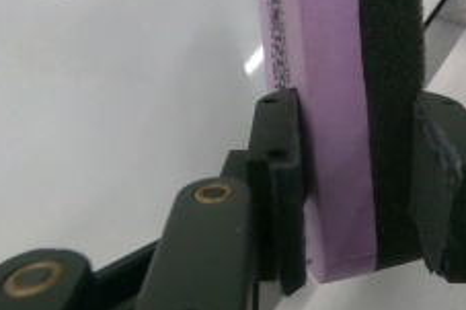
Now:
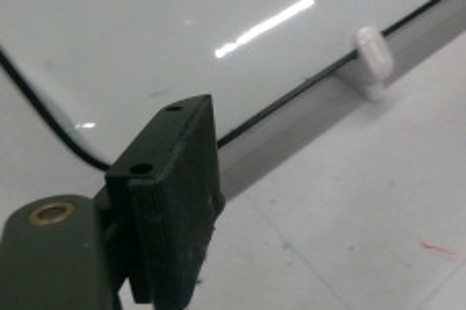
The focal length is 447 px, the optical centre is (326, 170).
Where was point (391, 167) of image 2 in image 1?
out of view
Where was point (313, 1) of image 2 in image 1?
hidden
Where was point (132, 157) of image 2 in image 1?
on the gripper
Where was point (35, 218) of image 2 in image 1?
on the gripper
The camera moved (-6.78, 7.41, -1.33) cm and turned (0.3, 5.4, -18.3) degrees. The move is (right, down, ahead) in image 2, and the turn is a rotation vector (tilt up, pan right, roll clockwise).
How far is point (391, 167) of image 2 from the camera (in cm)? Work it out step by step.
Match in image 1: out of view, so can't triangulate
Estimated depth ~ 18.9 cm
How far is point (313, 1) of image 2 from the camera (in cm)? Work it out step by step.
Match in image 1: hidden, so can't triangulate
Estimated depth ~ 17.4 cm
